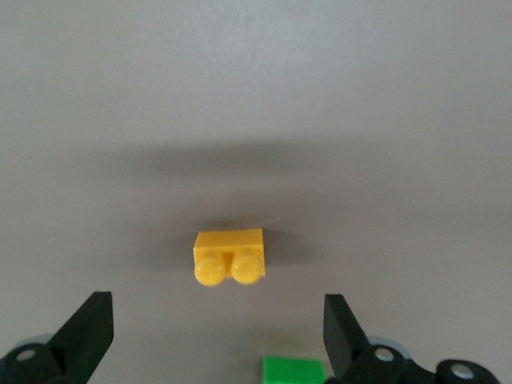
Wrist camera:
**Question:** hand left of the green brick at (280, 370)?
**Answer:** Yes.

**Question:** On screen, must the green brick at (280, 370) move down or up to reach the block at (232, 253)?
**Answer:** Up.

